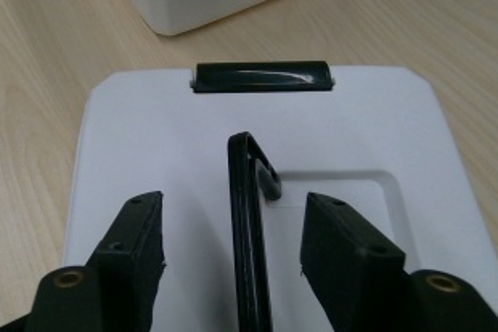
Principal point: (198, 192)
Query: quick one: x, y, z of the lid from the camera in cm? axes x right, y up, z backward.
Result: [-3.5, 3.0, -16.4]
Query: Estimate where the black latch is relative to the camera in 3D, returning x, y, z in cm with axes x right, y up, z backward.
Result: [3.0, 5.5, -16.9]
